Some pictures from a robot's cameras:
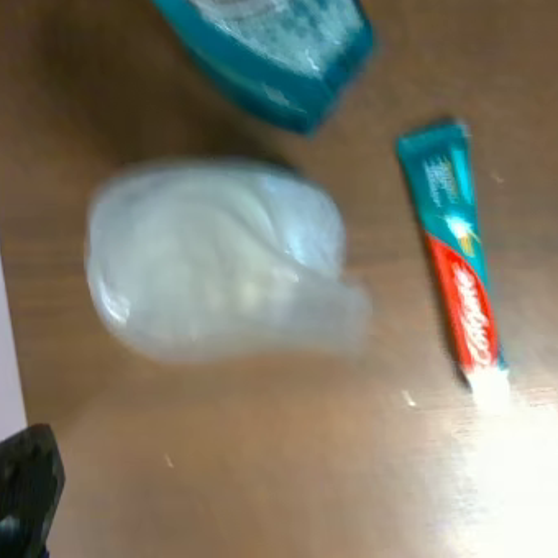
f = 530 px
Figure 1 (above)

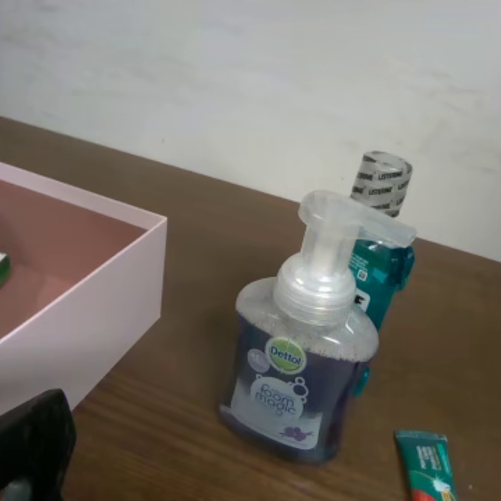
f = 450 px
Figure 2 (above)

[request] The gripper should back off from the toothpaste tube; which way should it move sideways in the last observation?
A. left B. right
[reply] A
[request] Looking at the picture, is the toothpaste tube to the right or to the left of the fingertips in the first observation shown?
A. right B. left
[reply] A
